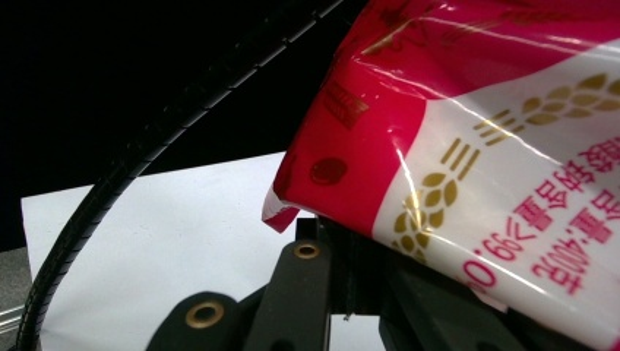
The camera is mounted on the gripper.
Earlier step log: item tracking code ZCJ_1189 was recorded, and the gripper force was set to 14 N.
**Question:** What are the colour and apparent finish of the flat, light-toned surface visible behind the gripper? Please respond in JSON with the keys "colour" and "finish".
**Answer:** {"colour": "white", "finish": "plain"}

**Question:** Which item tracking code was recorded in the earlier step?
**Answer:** ZCJ_1189

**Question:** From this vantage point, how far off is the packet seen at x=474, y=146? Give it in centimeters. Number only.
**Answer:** 6.0

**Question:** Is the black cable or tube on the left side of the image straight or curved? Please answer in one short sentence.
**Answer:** The black cable or tube is curved.

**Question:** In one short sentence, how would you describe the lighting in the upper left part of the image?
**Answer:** The upper left part of the image is very dark, with almost no visible detail.

